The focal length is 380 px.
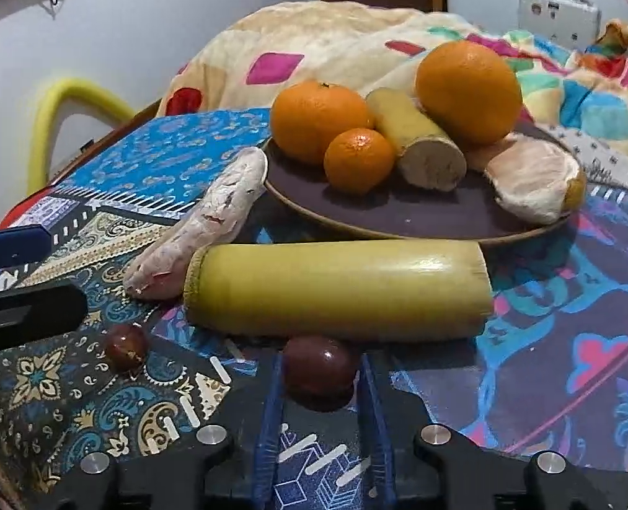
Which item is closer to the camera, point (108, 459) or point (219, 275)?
point (108, 459)

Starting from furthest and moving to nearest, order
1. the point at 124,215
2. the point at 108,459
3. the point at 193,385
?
1. the point at 124,215
2. the point at 193,385
3. the point at 108,459

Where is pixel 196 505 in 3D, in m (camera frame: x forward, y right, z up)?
(0.054, -0.021, -0.043)

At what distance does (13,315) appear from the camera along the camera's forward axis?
8.9 cm

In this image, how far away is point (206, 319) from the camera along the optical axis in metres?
0.134

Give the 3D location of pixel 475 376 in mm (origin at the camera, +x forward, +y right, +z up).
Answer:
(120, 56, -42)

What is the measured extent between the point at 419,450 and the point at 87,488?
6.8cm

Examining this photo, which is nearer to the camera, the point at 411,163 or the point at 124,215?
the point at 411,163

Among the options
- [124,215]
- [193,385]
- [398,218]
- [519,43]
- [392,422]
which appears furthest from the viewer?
[519,43]

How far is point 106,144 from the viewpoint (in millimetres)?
624

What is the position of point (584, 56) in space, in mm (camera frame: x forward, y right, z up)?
(723, 710, 534)

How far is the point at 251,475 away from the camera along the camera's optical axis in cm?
6.6

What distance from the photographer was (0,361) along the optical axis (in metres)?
0.141

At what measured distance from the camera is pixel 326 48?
58.6 centimetres

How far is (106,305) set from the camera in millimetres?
169

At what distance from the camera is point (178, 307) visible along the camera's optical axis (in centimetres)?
16.2

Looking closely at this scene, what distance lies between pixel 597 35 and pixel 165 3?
5.999 ft

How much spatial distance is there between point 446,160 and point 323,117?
7.1 cm

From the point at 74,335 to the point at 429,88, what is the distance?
0.228 metres

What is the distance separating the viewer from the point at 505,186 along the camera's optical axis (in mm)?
158

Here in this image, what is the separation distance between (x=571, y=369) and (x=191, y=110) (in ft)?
2.363

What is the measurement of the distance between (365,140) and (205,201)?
3.28 inches
